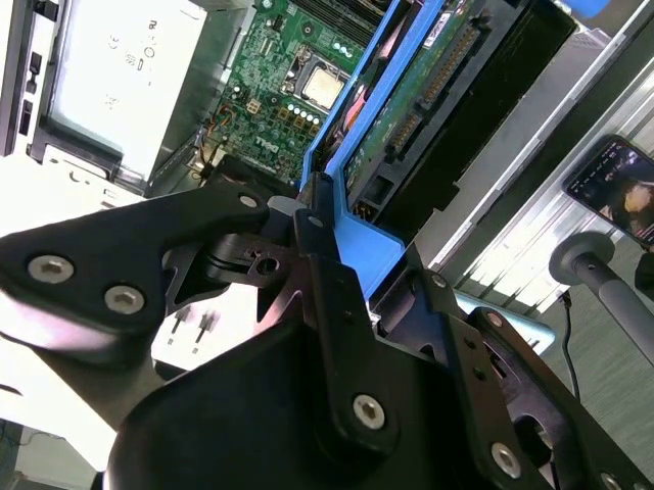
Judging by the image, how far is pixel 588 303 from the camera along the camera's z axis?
1.633 metres

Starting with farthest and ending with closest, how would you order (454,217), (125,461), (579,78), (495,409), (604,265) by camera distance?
1. (604,265)
2. (454,217)
3. (579,78)
4. (495,409)
5. (125,461)

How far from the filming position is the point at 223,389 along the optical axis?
64 mm

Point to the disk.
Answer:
[372, 101]

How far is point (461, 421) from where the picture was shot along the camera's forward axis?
2.92 inches

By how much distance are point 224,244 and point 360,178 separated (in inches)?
2.38

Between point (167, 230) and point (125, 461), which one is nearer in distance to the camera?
point (125, 461)

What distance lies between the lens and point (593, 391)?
1.894 metres

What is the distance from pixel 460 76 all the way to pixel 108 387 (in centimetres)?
11.6

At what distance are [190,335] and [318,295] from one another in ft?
1.866

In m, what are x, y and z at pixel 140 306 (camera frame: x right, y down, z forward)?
(-0.031, 0.011, 0.067)

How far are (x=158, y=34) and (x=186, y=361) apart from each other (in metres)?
0.508

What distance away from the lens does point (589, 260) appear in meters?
0.507

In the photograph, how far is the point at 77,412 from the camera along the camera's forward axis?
0.062 meters

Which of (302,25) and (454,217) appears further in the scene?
(302,25)

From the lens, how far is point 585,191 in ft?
1.542

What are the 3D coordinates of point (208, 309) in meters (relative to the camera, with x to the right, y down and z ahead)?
(-0.166, 0.095, 0.573)

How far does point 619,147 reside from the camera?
0.443m
